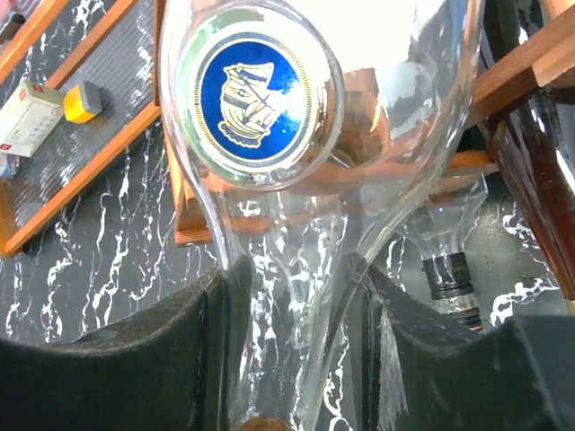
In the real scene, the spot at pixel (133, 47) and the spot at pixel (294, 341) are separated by 22.1 in, point to point.
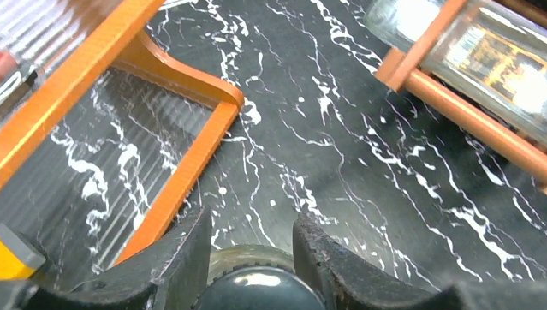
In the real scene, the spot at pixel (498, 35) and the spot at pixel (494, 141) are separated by 2.8 in, point to point.
